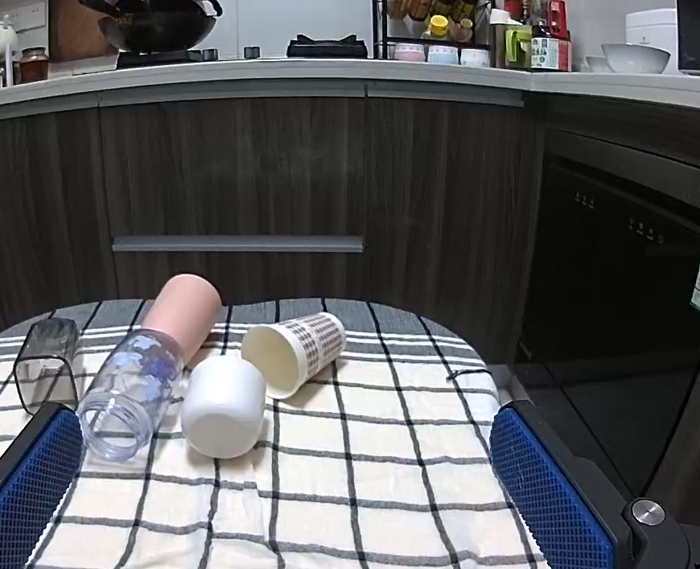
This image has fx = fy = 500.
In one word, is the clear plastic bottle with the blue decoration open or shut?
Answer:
Open
What distance is there between the white cup at (224, 408) and the wok at (158, 22)? Reply in plain English.
Answer:
About 43.1 inches apart.
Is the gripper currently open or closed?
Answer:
The gripper is open, with its two blue-padded fingers spread wide apart.
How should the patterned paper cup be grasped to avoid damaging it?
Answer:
It should be grasped gently around its side, as paper can be crushed easily.
